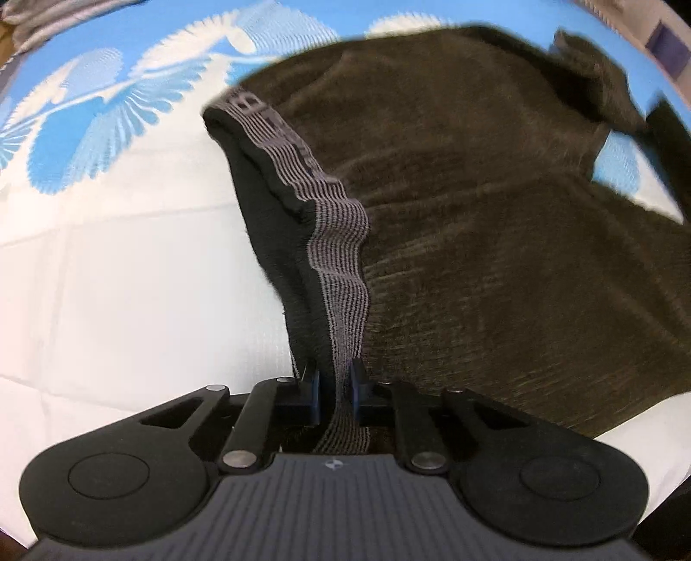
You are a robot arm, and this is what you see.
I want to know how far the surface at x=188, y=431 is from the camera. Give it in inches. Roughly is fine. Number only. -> 3
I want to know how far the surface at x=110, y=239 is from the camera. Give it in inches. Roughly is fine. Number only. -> 8
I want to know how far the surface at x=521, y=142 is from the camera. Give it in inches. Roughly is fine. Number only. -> 9
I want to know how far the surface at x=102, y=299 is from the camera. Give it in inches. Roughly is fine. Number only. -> 7
